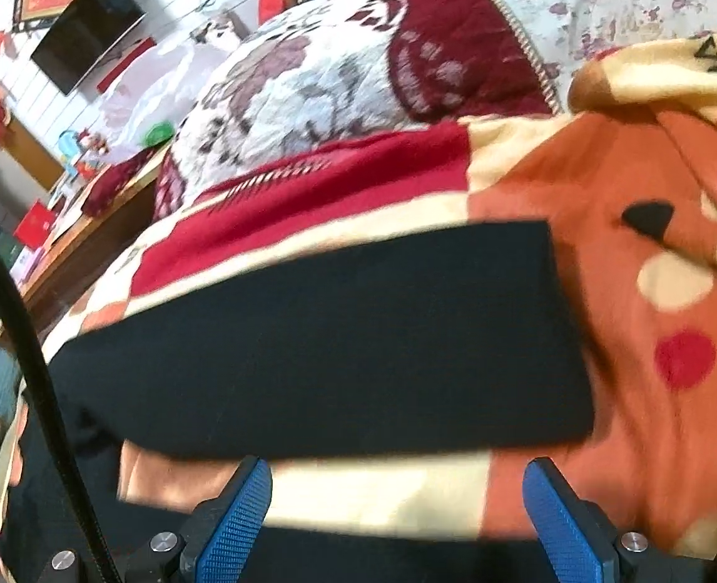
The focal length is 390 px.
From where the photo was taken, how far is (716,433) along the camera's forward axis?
8.9cm

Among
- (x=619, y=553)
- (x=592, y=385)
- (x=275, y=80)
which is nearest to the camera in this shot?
(x=619, y=553)

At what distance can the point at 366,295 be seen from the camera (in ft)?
0.630

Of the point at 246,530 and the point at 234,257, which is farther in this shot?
the point at 234,257

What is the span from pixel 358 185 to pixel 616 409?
0.232 metres

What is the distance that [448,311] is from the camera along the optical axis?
172mm

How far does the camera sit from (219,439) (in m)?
0.177

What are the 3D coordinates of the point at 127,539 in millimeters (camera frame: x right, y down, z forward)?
(-140, 134, 160)

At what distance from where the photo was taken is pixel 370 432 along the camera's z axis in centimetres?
15.5

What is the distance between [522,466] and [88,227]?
988mm

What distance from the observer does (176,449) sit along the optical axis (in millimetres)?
185

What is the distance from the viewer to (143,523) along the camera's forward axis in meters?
0.163

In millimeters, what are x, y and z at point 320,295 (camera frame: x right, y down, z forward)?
(-20, 2, 203)

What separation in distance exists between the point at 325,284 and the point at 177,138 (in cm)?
42.9

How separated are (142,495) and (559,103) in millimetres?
475

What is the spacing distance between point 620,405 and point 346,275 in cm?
14.9

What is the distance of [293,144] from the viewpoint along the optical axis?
1.305 ft

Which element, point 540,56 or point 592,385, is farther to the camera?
point 540,56

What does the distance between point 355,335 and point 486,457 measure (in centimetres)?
8.2

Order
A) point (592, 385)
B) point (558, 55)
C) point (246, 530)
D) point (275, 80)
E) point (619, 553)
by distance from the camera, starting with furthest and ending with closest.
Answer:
1. point (275, 80)
2. point (558, 55)
3. point (592, 385)
4. point (246, 530)
5. point (619, 553)

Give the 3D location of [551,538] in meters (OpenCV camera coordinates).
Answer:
(0.049, 0.061, 0.074)

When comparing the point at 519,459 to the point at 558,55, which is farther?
the point at 558,55

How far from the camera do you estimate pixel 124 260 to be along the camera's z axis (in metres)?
0.398
